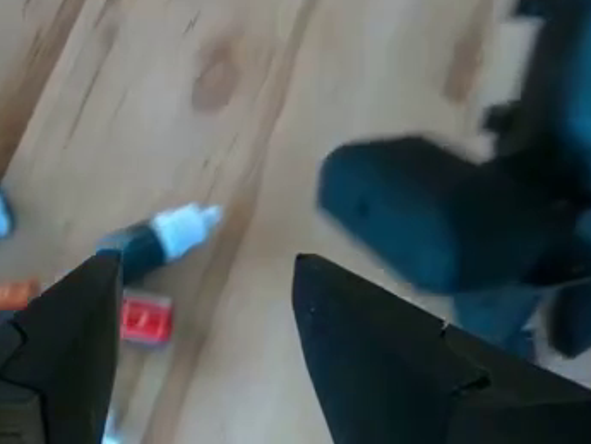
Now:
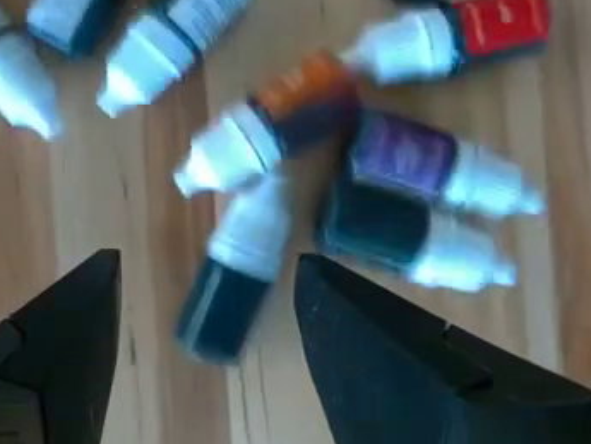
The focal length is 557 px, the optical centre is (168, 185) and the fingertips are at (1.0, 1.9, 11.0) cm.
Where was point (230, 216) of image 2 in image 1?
out of view
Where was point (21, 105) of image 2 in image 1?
out of view
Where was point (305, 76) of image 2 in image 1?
[10, 294]
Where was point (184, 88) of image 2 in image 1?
out of view
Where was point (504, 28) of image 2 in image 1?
[139, 329]
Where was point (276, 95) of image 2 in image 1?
out of view
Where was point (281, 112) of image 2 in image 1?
out of view
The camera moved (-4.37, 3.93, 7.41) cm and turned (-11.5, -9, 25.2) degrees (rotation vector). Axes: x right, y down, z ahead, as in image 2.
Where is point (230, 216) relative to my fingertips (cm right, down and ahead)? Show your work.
In image 1: out of view, so can't triangulate
Depth: about 13.7 cm
Right of the camera = (x - centre x) * depth / focal length = (230 - 168) * 13.7 / 557 = 1.5 cm
Down from the camera = (y - centre y) * depth / focal length = (216 - 185) * 13.7 / 557 = 0.8 cm
From the fingertips = (right, down, depth) - fingertips = (1.5, 0.8, 13.7) - (1.0, 1.9, 11.0) = (0.5, -1.1, 2.7) cm
Would the fingertips close on that exact spot? no
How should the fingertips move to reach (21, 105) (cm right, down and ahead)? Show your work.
In image 1: out of view, so can't triangulate
Depth: about 13.7 cm
Right of the camera = (x - centre x) * depth / focal length = (21 - 168) * 13.7 / 557 = -3.6 cm
Down from the camera = (y - centre y) * depth / focal length = (105 - 185) * 13.7 / 557 = -2.0 cm
From the fingertips = (right, down, depth) - fingertips = (-3.6, -2.0, 13.7) - (1.0, 1.9, 11.0) = (-4.6, -3.9, 2.7) cm
Would the fingertips close on that exact spot? no
